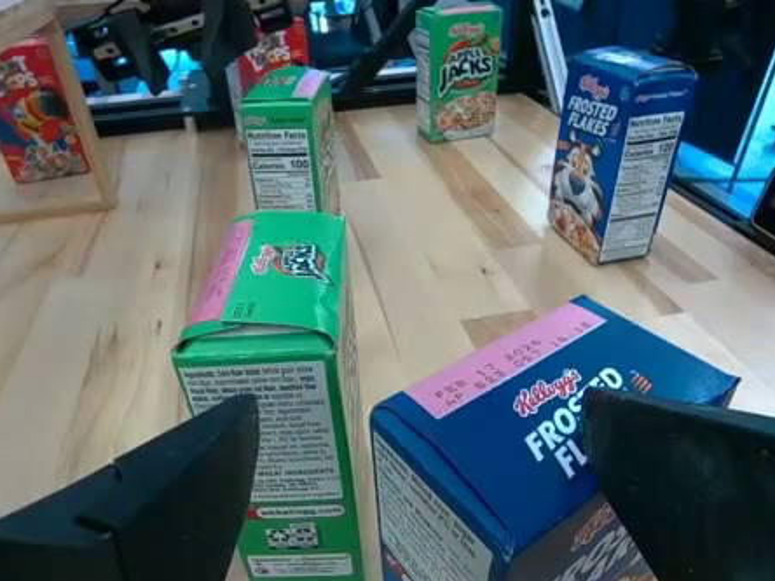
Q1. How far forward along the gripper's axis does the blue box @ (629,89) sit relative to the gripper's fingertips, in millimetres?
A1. 253 millimetres

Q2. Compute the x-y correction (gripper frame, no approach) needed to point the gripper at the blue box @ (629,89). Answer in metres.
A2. 0.141 metres to the right, 0.069 metres up

